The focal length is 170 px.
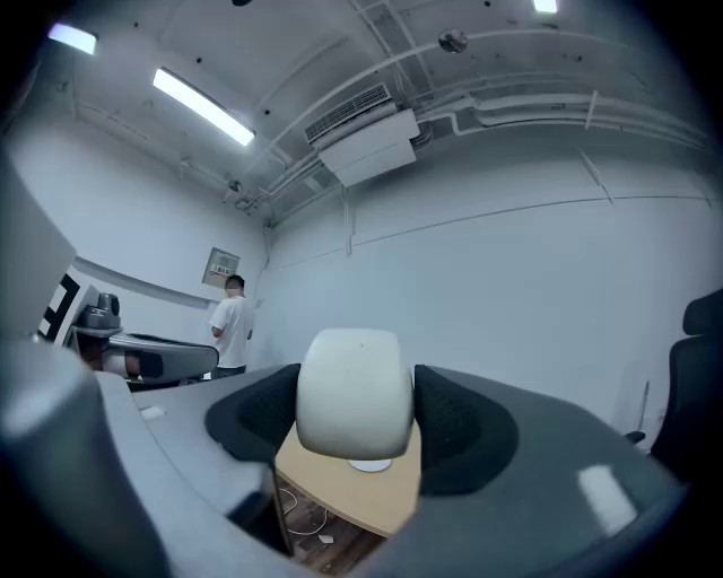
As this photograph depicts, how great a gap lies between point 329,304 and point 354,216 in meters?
0.96

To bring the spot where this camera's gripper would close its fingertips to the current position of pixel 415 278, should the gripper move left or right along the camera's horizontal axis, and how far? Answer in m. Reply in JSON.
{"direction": "right", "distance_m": 0.411}

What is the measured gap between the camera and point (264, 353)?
1923 millimetres

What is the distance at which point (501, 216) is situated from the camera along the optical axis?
1007mm

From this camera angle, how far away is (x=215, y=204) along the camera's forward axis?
1772mm

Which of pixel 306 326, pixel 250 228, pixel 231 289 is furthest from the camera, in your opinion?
pixel 250 228

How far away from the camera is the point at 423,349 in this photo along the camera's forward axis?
3.531 ft

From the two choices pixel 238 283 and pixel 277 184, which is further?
pixel 277 184

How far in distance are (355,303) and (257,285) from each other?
5.634 ft

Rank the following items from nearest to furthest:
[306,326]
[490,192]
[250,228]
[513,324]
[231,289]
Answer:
1. [513,324]
2. [490,192]
3. [231,289]
4. [306,326]
5. [250,228]

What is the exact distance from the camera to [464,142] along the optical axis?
4.256 ft

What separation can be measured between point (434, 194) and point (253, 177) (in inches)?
84.79

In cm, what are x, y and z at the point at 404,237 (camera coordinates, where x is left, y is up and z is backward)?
(-36.8, 40.4, -137.6)

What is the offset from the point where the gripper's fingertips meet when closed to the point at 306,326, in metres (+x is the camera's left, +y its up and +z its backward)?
(0.543, -0.363, -1.557)

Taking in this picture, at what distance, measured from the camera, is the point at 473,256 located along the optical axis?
1058mm

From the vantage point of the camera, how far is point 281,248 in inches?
90.93

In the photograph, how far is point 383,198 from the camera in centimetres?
161.5

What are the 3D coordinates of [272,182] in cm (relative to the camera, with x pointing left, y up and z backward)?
(107.8, 126.9, -176.9)

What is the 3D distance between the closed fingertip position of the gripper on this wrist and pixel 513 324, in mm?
1195

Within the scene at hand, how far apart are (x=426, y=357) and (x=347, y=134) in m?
1.85

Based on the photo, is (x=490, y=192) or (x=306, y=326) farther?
(x=306, y=326)

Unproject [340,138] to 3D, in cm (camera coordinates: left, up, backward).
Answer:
(17.5, 127.3, -119.8)

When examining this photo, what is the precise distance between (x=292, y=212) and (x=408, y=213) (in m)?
1.71

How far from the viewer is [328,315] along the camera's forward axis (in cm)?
155.9

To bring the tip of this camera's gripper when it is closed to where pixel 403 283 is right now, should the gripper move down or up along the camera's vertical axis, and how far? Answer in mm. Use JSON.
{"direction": "up", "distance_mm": 68}

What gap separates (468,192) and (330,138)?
1243 millimetres

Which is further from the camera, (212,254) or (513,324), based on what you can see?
(212,254)
